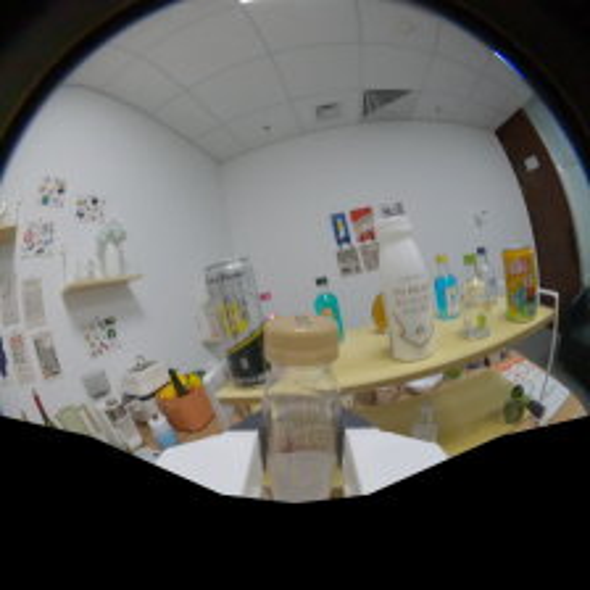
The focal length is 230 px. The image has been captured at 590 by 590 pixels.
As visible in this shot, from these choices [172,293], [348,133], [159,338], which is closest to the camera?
[159,338]

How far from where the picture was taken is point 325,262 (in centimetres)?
202.8

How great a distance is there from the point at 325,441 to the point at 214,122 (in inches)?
82.82

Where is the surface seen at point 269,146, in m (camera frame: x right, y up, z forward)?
(-0.258, 1.547, 1.989)

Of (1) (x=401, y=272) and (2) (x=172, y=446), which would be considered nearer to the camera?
(1) (x=401, y=272)

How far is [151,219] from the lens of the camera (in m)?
1.100

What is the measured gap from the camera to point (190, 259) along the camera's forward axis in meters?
1.460

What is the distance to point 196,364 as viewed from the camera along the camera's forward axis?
4.245 feet

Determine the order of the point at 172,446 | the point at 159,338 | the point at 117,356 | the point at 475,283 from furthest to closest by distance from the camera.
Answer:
1. the point at 159,338
2. the point at 117,356
3. the point at 172,446
4. the point at 475,283

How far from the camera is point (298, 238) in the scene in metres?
2.050

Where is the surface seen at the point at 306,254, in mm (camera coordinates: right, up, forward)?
(105, 383, 2052)

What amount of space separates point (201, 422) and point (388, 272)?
0.776 meters

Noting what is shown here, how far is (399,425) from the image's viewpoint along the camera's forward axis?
1.047 feet

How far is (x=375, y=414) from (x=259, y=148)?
8.065 feet

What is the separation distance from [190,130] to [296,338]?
2.100 m

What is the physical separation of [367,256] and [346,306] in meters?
0.487

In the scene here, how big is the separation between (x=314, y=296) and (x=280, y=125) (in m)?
1.658

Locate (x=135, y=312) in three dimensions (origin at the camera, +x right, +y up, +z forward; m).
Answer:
(-0.767, -0.075, 0.913)

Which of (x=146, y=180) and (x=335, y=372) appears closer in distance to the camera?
(x=335, y=372)

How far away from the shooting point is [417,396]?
38.3cm

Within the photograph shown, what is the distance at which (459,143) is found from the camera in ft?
5.094

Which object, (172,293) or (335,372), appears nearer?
(335,372)

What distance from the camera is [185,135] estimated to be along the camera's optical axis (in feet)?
4.674
